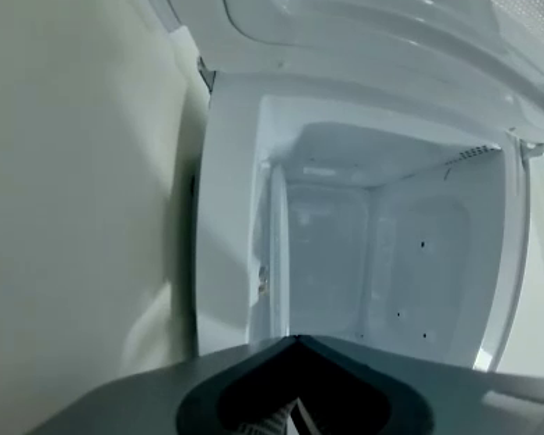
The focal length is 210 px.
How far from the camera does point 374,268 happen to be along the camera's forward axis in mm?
316

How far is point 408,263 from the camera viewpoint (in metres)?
0.229

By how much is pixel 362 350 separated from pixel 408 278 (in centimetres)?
20.4

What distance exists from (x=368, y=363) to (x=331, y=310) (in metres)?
0.319

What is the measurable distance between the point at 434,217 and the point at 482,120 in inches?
4.79

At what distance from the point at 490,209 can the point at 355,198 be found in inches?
8.99

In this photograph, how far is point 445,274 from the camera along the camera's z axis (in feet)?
0.523

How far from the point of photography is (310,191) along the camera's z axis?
344 mm

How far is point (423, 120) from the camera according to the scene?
11.1 cm

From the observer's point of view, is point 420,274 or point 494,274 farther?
point 420,274

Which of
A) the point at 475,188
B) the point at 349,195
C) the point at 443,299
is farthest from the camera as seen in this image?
the point at 349,195

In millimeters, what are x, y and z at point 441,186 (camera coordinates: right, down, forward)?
(171, -35, 173)

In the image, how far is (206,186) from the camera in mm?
121

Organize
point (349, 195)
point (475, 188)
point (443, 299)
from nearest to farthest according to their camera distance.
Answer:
1. point (475, 188)
2. point (443, 299)
3. point (349, 195)

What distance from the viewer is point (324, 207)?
0.349m

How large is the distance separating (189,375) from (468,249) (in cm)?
21.7

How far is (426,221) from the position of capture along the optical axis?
20.0 cm

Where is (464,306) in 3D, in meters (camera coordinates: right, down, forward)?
(0.167, 0.076, 0.128)

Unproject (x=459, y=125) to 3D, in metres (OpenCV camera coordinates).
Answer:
(0.123, -0.066, 0.104)

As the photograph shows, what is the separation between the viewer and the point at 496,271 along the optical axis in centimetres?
10.3

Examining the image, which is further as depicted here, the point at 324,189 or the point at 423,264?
the point at 324,189

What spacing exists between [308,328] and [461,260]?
29.5 cm

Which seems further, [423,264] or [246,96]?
[423,264]
